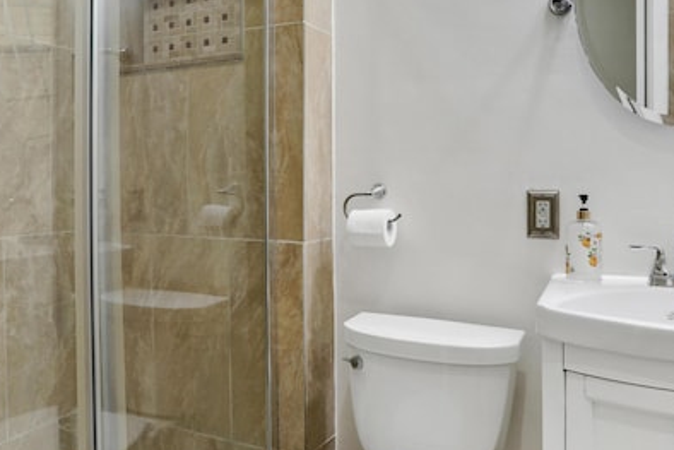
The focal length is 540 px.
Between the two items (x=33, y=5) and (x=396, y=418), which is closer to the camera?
(x=33, y=5)

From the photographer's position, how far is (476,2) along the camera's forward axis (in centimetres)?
140

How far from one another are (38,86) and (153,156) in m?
0.27

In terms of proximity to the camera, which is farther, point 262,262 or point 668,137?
point 262,262

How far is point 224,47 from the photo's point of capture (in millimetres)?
1347

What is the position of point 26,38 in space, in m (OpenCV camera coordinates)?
(-0.64, -0.39, 1.16)

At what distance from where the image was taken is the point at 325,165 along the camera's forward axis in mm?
1599

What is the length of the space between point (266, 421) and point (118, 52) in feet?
3.41

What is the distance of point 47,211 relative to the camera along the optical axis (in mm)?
1215

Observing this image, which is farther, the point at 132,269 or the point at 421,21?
the point at 421,21

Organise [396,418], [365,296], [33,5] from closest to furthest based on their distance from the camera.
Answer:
[33,5] → [396,418] → [365,296]

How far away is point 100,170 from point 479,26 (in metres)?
1.00

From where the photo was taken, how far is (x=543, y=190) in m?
1.36

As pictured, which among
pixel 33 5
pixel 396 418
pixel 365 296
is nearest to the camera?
pixel 33 5

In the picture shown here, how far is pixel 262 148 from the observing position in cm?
152

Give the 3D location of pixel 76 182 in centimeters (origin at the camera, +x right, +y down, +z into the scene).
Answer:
(-53, -9, 115)

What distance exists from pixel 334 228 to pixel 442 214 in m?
0.34

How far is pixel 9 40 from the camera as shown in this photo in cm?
115

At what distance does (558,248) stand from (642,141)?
336 millimetres

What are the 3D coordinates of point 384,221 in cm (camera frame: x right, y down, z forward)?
(13, -1, 144)

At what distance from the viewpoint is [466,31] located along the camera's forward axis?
1.42 m

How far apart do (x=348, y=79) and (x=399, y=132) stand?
235 millimetres

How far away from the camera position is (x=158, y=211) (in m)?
1.22
